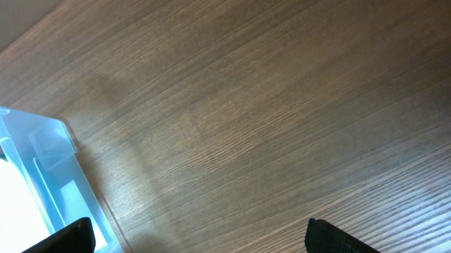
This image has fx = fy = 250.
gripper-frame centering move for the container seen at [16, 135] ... Left 24.3 centimeters and down 5.7 centimeters.
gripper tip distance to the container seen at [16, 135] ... 33.0 centimeters.
